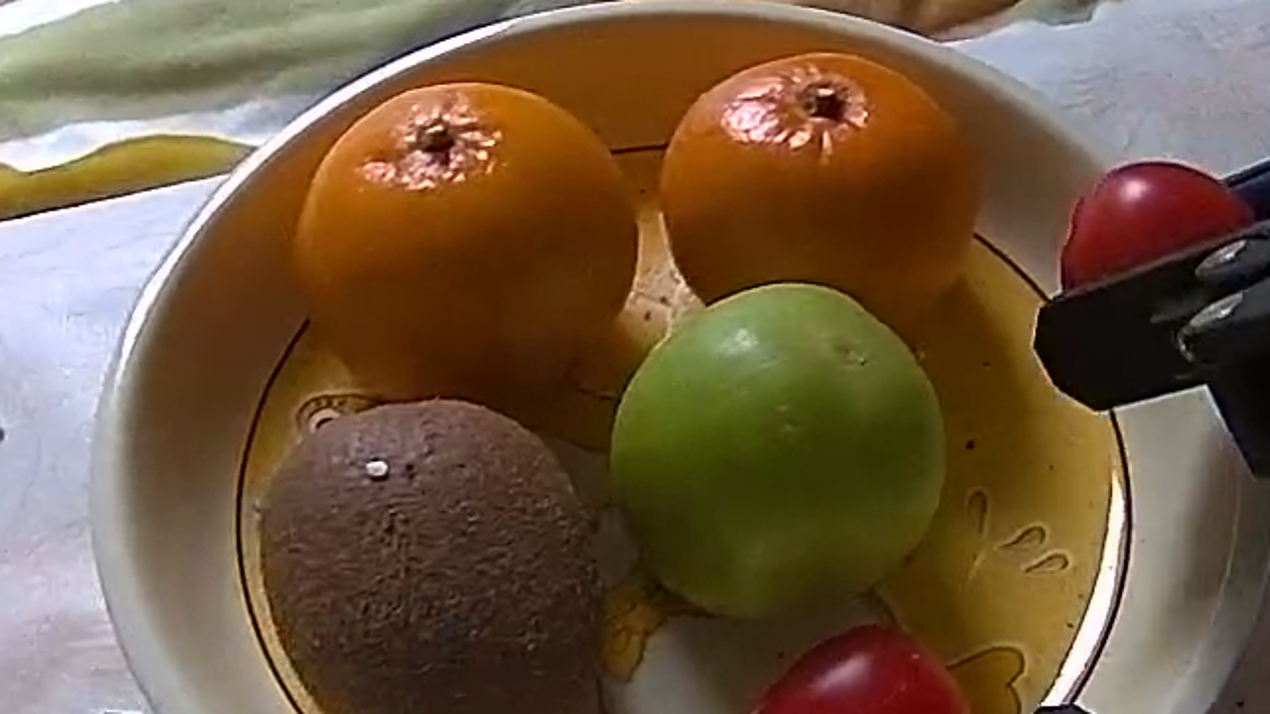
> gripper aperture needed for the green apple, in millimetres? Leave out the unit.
51
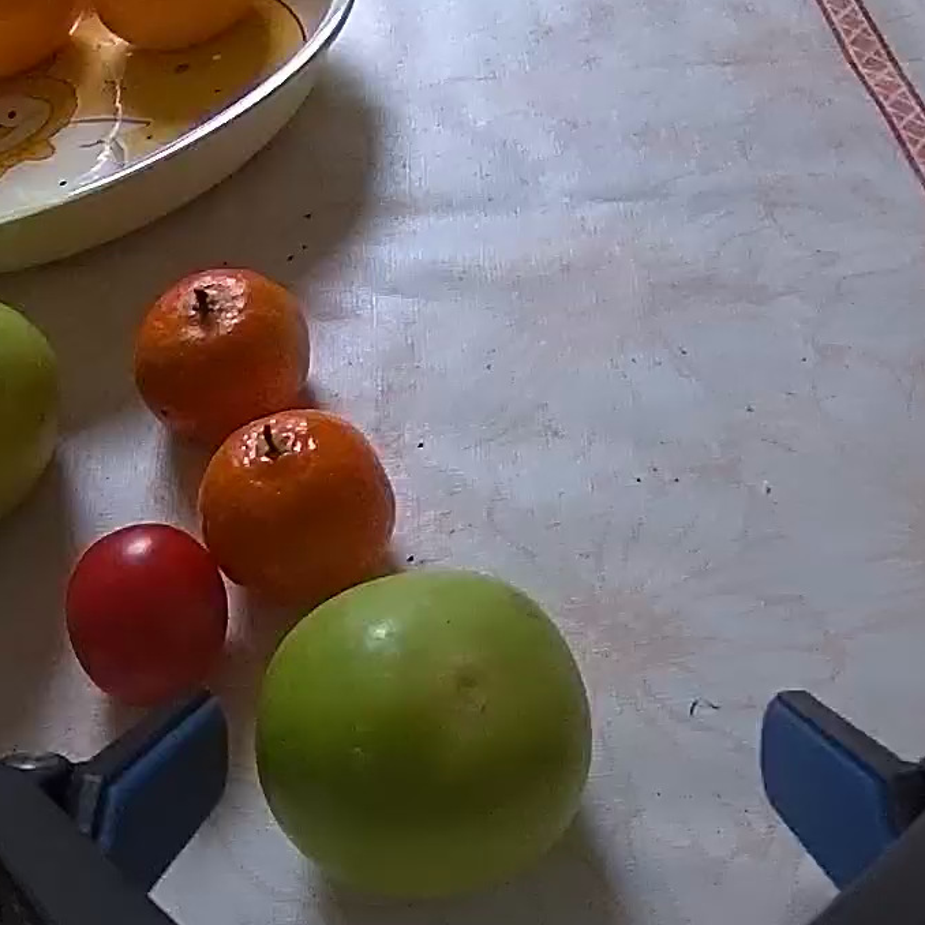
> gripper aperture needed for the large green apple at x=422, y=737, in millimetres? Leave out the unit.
49
